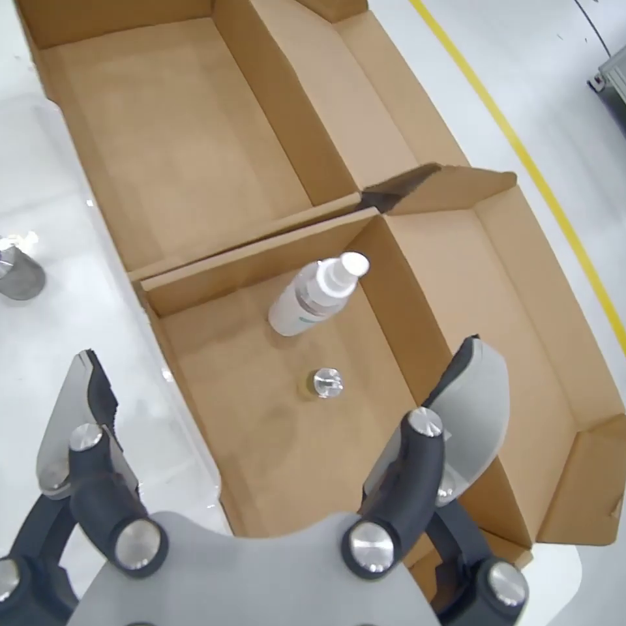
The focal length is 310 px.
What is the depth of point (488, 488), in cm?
26.6
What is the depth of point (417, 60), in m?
1.279
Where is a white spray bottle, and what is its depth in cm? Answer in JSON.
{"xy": [312, 296], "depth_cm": 20.4}
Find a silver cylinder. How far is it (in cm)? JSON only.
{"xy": [2, 267], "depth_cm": 22.0}
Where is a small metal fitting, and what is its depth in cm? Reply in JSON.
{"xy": [325, 384], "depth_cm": 25.2}
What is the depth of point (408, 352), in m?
0.299
